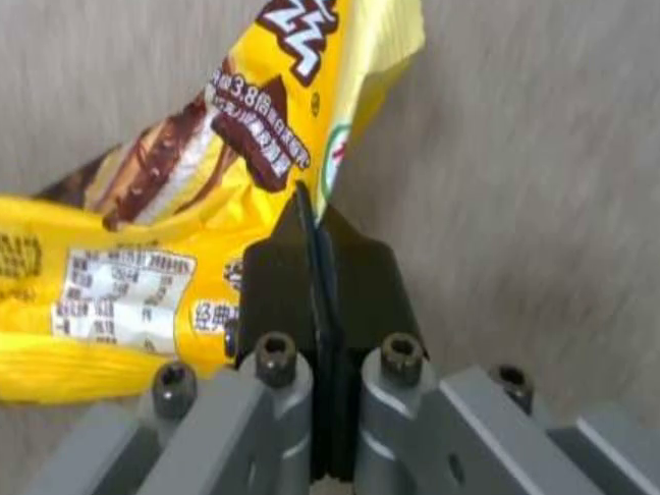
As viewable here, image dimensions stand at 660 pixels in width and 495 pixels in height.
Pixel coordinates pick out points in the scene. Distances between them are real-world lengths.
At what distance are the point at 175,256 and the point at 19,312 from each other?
46mm

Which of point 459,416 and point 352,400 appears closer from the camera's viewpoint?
point 459,416

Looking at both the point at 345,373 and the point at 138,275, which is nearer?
the point at 345,373

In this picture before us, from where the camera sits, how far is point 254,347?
97 mm

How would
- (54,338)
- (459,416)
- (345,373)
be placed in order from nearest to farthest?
(459,416), (345,373), (54,338)

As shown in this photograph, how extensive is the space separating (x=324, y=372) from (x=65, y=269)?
3.22 inches

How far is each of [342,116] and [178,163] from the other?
49mm

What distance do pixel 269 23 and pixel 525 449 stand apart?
10.1 centimetres

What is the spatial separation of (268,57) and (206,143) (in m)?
0.03

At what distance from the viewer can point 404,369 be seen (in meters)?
0.09

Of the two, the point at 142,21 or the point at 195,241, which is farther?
the point at 142,21

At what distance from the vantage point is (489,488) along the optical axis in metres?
0.07

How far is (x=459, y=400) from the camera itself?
0.08m

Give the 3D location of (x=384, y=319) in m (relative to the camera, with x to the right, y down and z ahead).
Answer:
(0.011, 0.011, 0.106)

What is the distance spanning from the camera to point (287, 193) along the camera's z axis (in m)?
0.14

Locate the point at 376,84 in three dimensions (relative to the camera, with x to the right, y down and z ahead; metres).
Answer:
(0.011, -0.031, 0.125)

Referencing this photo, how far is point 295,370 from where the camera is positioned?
0.09m

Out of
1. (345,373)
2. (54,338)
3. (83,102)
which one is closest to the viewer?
(345,373)

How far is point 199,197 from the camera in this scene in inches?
5.49

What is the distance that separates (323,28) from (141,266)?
0.231ft

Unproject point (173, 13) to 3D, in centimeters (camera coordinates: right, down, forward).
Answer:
(-5.7, -6.4, 17.5)

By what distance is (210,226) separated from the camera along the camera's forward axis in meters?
0.14

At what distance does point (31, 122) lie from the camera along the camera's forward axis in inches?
6.61
